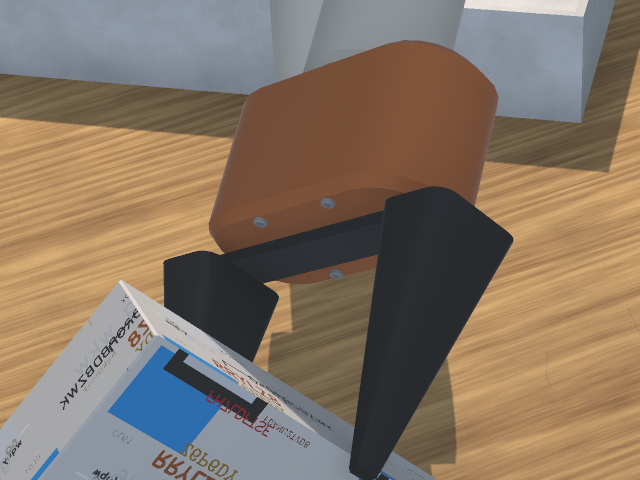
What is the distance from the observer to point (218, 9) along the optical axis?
4.185 ft

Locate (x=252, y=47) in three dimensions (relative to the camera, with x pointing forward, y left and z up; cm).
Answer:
(128.5, 4.3, 12.3)

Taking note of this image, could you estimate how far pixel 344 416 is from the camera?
1.034 m

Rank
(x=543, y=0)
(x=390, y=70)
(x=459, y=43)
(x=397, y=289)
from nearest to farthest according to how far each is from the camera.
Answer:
(x=397, y=289) < (x=390, y=70) < (x=459, y=43) < (x=543, y=0)

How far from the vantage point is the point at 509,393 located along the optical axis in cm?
104.2

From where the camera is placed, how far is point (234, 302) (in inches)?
28.72

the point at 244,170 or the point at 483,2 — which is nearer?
the point at 244,170

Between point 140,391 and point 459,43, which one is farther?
point 459,43

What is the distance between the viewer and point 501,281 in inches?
44.21

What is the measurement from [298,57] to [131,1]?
22.2cm

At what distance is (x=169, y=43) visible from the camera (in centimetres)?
129.9

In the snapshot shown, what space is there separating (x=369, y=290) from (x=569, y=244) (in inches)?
4.74

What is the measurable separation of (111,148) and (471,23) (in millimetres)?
237

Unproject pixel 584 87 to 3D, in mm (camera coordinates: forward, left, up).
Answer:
(1256, -165, 95)

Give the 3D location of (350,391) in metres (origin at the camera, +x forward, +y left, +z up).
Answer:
(1.050, -0.016, -0.079)

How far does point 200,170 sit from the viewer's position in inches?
48.60

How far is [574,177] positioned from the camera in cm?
120.6

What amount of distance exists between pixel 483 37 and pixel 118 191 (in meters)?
0.243

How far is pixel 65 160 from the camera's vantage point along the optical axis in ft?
4.108

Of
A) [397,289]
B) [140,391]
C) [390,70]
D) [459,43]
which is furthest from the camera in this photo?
[459,43]

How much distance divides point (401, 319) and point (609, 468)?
37.8 centimetres

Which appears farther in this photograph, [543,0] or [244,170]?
[543,0]

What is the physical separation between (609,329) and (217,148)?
29.8cm
